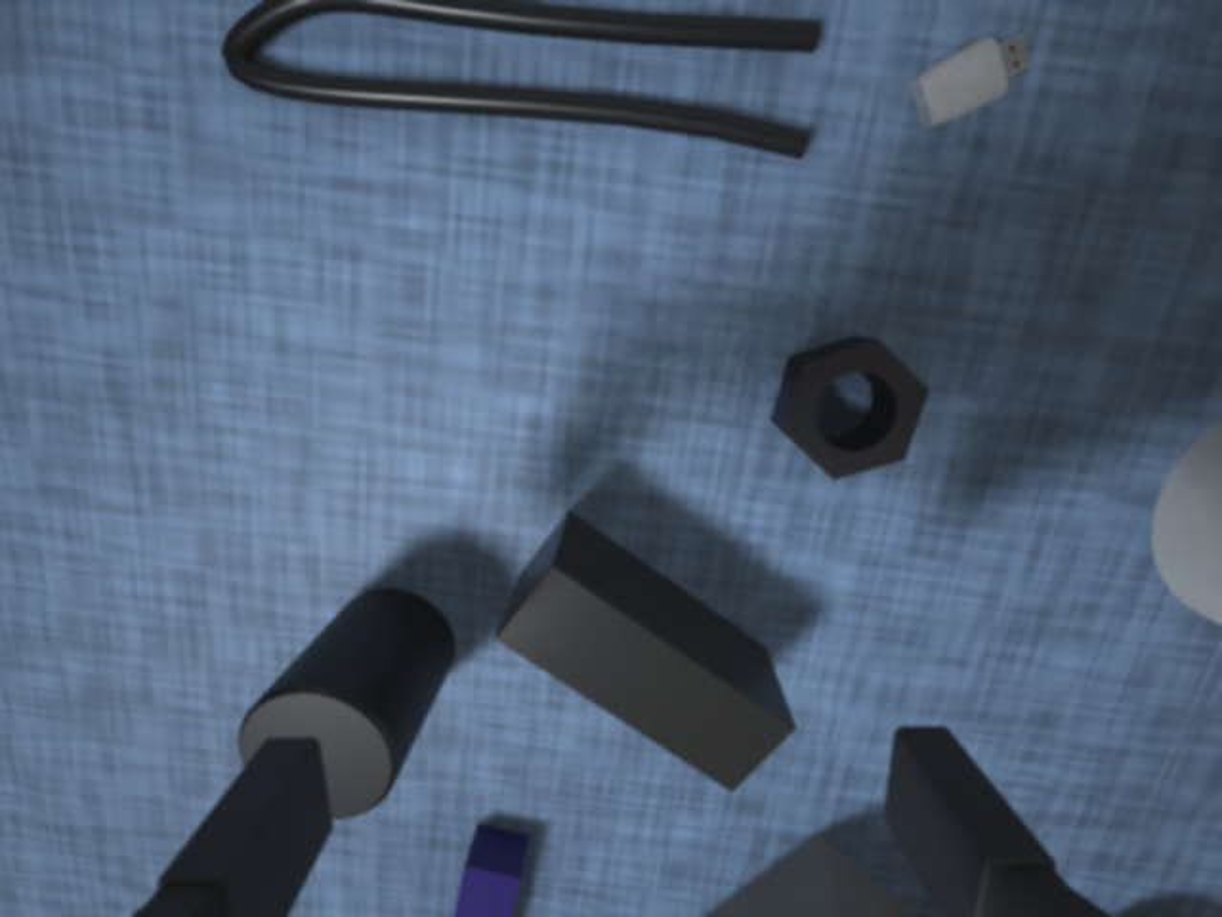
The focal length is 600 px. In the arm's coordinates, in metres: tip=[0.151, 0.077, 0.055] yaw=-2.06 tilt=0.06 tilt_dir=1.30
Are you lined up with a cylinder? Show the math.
Cylinder: pixel (359, 694)
Where the gripper would land: (616, 650)
Offset right in the picture ≈ -0.062 m
Offset up in the picture ≈ -0.006 m
Picture right, in the arm's axes = (cos(yaw), sin(yaw)) = (cos(-2.06), sin(-2.06)) = (-0.470, -0.883)
Picture up, in the arm's axes = (-sin(yaw), cos(yaw)) = (0.883, -0.470)
Move = offset right × picture right + offset up × picture up = -0.062 × (-0.470, -0.883) + (-0.006) × (0.883, -0.470) = (0.024, 0.058) m
Goal = tip + move = (0.151, 0.077) + (0.024, 0.058) = (0.175, 0.135) m
Distance to move = √(0.024² + 0.058²) = 0.063 m
Lined up (within 0.02 m)? 0.063 ≥ 0.02, so no
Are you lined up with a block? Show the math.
Block: pixel (648, 654)
Where the gripper would land: (616, 650)
Offset right in the picture ≈ 0.007 m
Offset up in the picture ≈ -0.001 m
Picture right, in the arm's axes = (cos(yaw), sin(yaw)) = (cos(-2.06), sin(-2.06)) = (-0.470, -0.883)
Picture up, in the arm's axes = (-sin(yaw), cos(yaw)) = (0.883, -0.470)
Move = offset right × picture right + offset up × picture up = 0.007 × (-0.470, -0.883) + (-0.001) × (0.883, -0.470) = (-0.004, -0.006) m
Goal = tip + move = (0.151, 0.077) + (-0.004, -0.006) = (0.147, 0.071) m
Distance to move = √((-0.004)² + (-0.006)²) = 0.007 m
Lined up (within 0.02 m)? 0.007 < 0.02, so yes
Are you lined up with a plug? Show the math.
Plug: pixel (969, 79)
Where the gripper would land: (616, 650)
Offset right in the picture ≈ 0.083 m
Offset up in the picture ≈ 0.133 m
Picture right, in the arm's axes = (cos(yaw), sin(yaw)) = (cos(-2.06), sin(-2.06)) = (-0.470, -0.883)
Picture up, in the arm's axes = (-sin(yaw), cos(yaw)) = (0.883, -0.470)
Move = offset right × picture right + offset up × picture up = 0.083 × (-0.470, -0.883) + 0.133 × (0.883, -0.470) = (0.078, -0.136) m
Goal = tip + move = (0.151, 0.077) + (0.078, -0.136) = (0.229, -0.059) m
Distance to move = √(0.078² + (-0.136)²) = 0.157 m
Lined up (within 0.02 m)? 0.157 ≥ 0.02, so no
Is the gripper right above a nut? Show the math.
Nut: pixel (881, 419)
Where the gripper would land: (616, 650)
Offset right in the picture ≈ 0.070 m
Offset up in the picture ≈ 0.052 m
Picture right, in the arm's axes = (cos(yaw), sin(yaw)) = (cos(-2.06), sin(-2.06)) = (-0.470, -0.883)
Picture up, in the arm's axes = (-sin(yaw), cos(yaw)) = (0.883, -0.470)
Move = offset right × picture right + offset up × picture up = 0.070 × (-0.470, -0.883) + 0.052 × (0.883, -0.470) = (0.013, -0.086) m
Goal = tip + move = (0.151, 0.077) + (0.013, -0.086) = (0.164, -0.009) m
Distance to move = √(0.013² + (-0.086)²) = 0.087 m
Lined up (within 0.02 m)? 0.087 ≥ 0.02, so no
